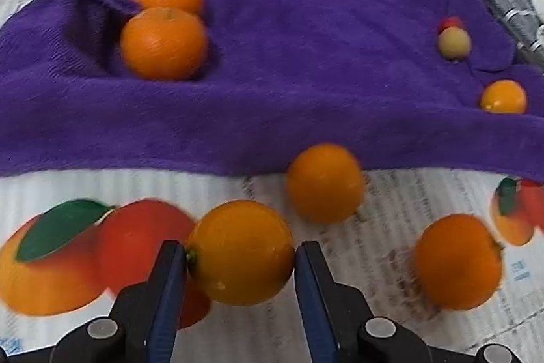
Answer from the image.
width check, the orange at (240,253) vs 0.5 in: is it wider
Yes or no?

Yes.

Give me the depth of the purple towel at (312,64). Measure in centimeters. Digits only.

22.5

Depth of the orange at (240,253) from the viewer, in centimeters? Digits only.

10.9

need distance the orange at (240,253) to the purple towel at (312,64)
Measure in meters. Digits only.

0.145

